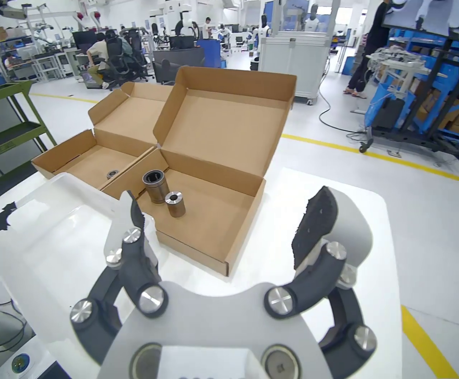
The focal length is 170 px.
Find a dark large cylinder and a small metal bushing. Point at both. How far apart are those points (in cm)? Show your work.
Dark large cylinder: at (155, 186), depth ≈ 39.2 cm
Small metal bushing: at (175, 203), depth ≈ 37.3 cm
Difference across the image ≈ 6.3 cm
Depth difference = 39.2 - 37.3 = 1.9 cm
Total distance = √(difference across the image² + depth difference²) = √(6.3² + 1.9²) = 6.6 cm
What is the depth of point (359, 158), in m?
1.619
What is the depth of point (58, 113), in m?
2.582
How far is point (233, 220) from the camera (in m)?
0.389
